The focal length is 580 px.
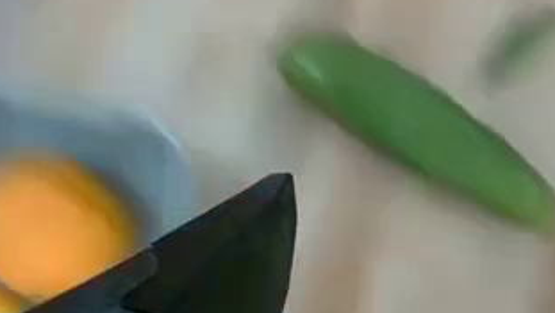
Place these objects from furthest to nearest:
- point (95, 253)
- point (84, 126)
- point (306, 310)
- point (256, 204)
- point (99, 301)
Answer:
1. point (84, 126)
2. point (306, 310)
3. point (95, 253)
4. point (256, 204)
5. point (99, 301)

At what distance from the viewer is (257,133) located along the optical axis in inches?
12.76

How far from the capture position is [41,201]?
10.81 inches

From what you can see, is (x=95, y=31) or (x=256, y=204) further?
(x=95, y=31)

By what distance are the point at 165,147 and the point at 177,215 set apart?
0.121ft

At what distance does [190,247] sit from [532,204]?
23.4 centimetres

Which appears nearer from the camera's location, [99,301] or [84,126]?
[99,301]

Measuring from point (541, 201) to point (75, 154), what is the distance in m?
0.24

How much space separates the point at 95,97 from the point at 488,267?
9.10 inches

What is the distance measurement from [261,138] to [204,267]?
0.821 ft

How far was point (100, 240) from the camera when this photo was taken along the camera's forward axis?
0.28 metres

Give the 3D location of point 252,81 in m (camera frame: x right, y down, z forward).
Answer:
(-0.013, -0.042, 0.329)

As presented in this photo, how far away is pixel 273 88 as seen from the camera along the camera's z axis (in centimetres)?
32.7

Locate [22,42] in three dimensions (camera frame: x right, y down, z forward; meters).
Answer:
(-0.138, -0.064, 0.347)

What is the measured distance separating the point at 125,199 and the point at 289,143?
89 mm

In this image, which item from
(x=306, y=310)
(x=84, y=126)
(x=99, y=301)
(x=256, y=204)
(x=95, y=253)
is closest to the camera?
(x=99, y=301)

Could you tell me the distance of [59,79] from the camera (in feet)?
1.12

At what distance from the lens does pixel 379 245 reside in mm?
308

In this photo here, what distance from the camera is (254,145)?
1.061 feet

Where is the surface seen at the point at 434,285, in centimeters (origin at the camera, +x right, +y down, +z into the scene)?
(8.3, 6.8, 30.2)

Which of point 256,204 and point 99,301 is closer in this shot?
point 99,301

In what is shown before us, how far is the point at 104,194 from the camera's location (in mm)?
288

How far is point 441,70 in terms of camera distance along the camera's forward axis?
317 mm
